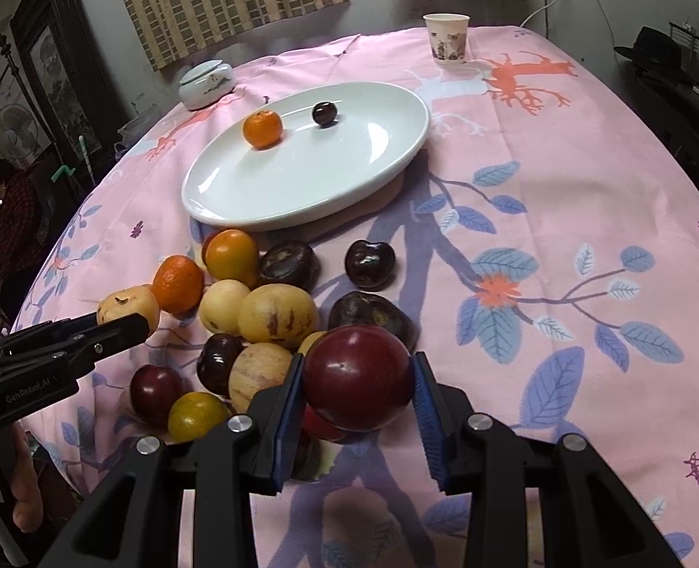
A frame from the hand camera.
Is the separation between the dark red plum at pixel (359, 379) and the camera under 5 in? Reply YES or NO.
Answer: YES
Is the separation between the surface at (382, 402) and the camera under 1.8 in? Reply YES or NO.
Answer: NO
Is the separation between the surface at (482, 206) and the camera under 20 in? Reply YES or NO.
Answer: YES
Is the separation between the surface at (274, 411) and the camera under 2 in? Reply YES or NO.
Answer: NO
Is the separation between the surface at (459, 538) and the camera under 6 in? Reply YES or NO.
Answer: YES
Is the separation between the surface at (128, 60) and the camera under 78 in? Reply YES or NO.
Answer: YES
